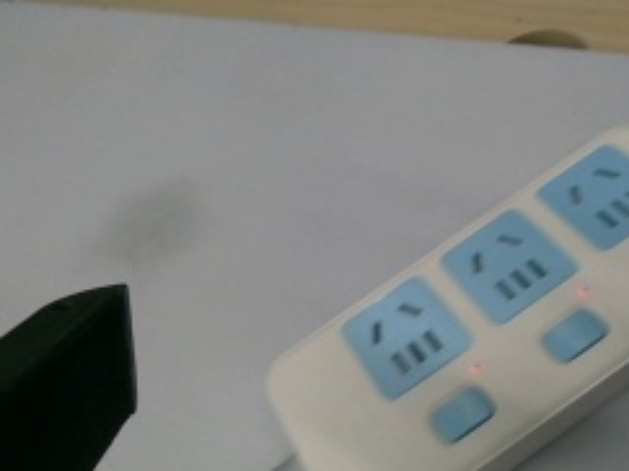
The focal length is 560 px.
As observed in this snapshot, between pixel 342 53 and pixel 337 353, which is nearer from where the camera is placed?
pixel 337 353

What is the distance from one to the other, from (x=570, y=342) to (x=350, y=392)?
0.229 feet

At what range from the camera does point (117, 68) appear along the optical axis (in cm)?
41.1

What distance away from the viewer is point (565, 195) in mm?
192

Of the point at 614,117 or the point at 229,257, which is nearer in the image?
the point at 614,117

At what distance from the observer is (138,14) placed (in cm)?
44.5

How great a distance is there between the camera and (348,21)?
379mm

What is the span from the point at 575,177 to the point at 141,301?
20.1 cm

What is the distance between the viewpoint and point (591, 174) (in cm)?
19.4

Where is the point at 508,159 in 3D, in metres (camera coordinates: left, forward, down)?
(-0.085, 0.245, -0.033)

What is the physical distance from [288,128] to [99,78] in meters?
0.18

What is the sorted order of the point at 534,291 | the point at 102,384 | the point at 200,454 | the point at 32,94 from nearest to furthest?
the point at 102,384, the point at 534,291, the point at 200,454, the point at 32,94

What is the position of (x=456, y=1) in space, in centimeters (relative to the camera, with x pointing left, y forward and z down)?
(-8.9, 35.3, -14.5)

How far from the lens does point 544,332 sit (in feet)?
0.55

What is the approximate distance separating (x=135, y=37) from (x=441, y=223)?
299 millimetres

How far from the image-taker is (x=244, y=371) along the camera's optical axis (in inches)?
9.15

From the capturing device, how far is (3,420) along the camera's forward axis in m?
0.06

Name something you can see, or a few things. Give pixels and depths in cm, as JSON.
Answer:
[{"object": "white plastic power strip", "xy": [534, 335], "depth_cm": 16.9}]
